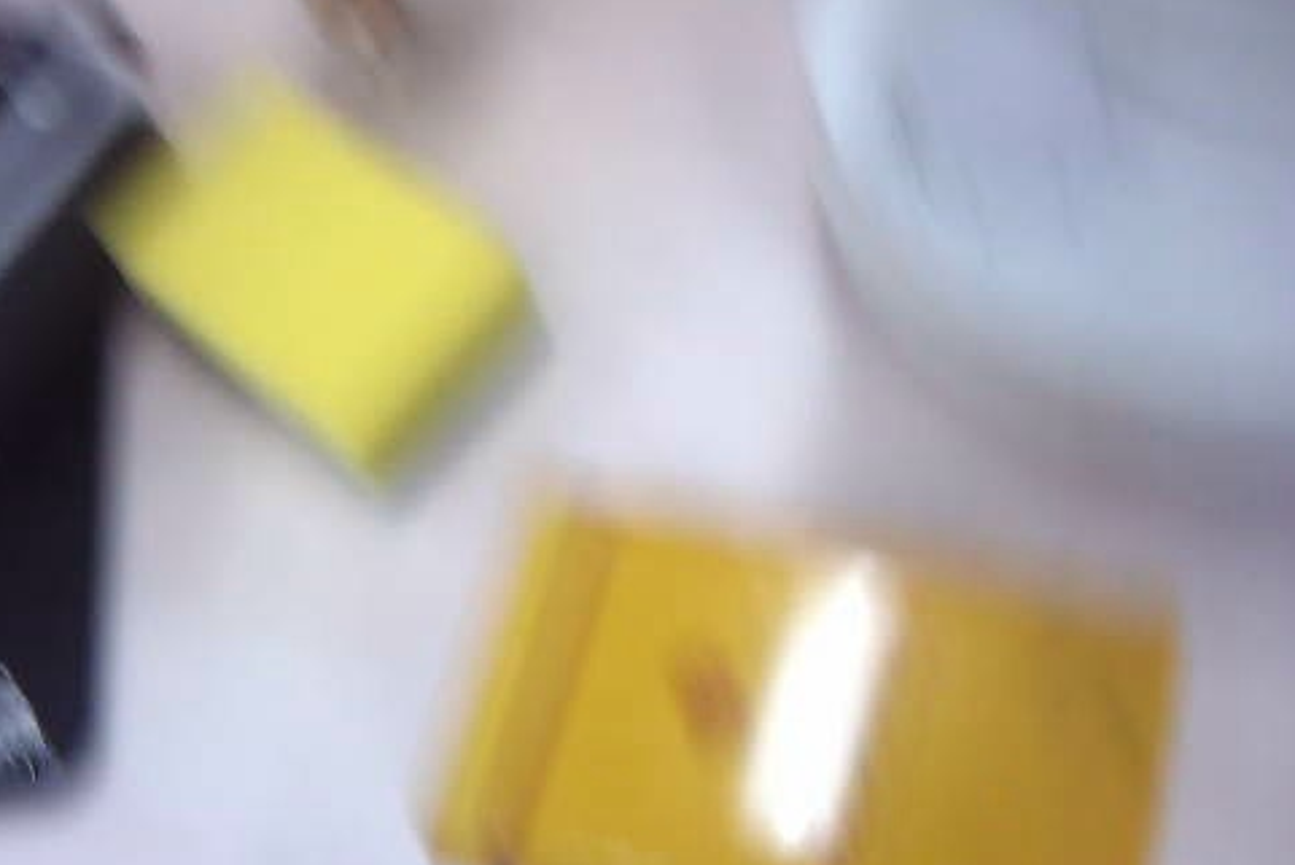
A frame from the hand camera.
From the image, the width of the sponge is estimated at 2.9 inches.
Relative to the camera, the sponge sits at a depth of 12.5 inches.
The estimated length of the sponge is 4.3 inches.
